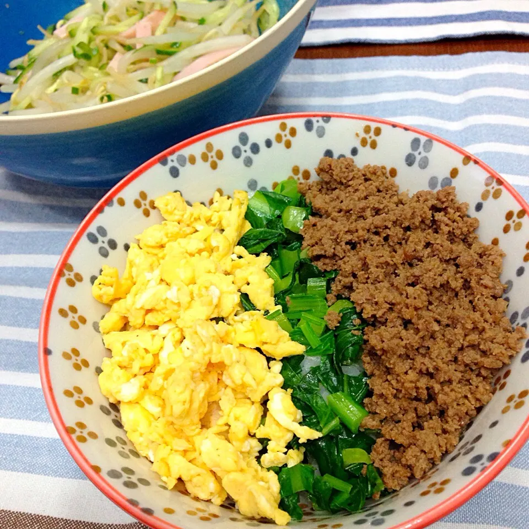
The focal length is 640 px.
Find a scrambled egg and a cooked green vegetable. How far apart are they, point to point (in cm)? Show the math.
Scrambled egg: pixel (202, 356), depth ≈ 20.2 cm
Cooked green vegetable: pixel (327, 372), depth ≈ 21.4 cm
Gap across the image ≈ 4.1 cm
Depth gap = 21.4 - 20.2 = 1.2 cm
Distance = √(gap across the image² + depth gap²) = √(4.1² + 1.2²) = 4.3 cm
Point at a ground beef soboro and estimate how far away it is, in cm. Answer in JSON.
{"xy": [413, 309], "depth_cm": 20.6}
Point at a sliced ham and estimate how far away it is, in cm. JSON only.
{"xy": [205, 61], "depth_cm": 24.9}
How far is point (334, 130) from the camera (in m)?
0.240
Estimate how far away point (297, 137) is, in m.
0.242
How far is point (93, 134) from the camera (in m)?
0.219
